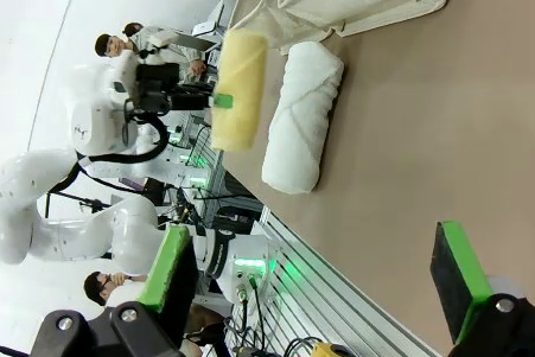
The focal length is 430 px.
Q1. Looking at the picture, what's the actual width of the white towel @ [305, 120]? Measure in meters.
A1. Probably around 0.080 meters.

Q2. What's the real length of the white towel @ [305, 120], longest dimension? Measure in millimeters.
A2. Probably 217 millimeters.

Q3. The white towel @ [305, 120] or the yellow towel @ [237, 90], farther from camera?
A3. The yellow towel sits farther back.

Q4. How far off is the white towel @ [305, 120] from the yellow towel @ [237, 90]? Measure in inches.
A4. My estimate is 7.5 inches.

